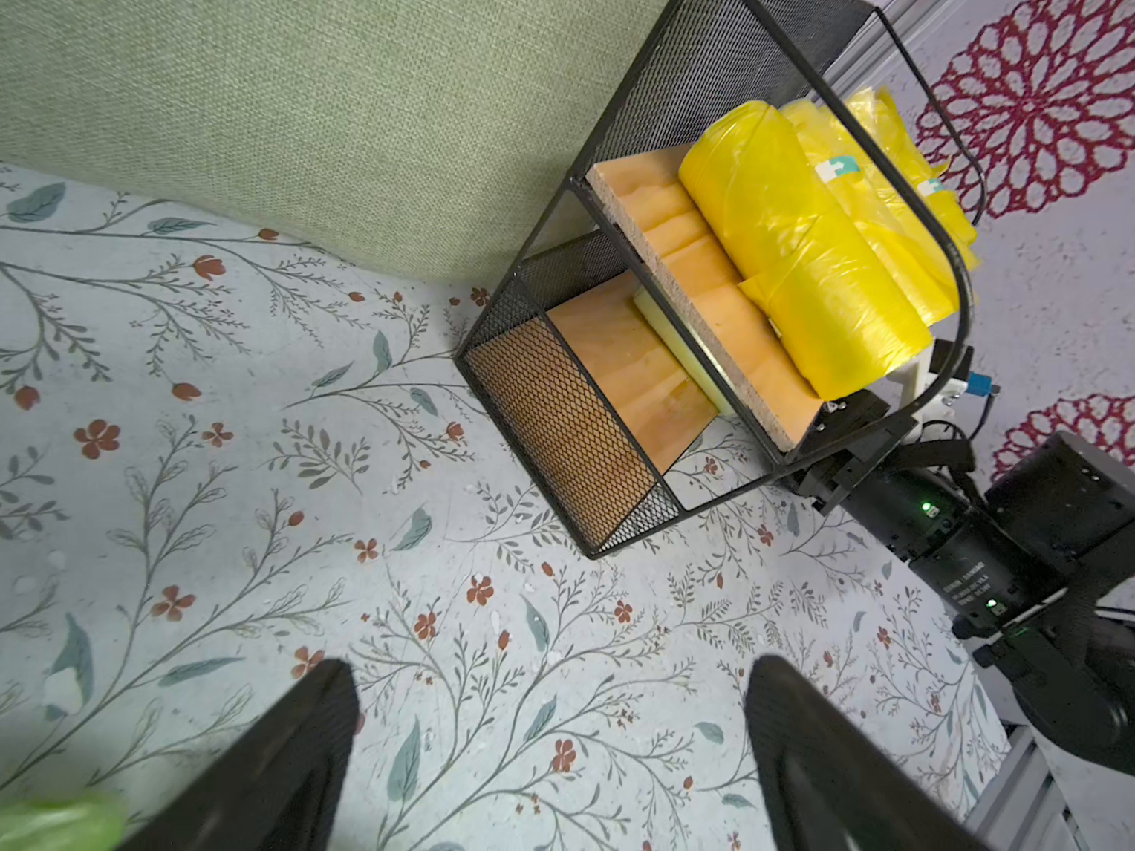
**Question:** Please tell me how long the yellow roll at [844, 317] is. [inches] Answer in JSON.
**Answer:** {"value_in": 5}

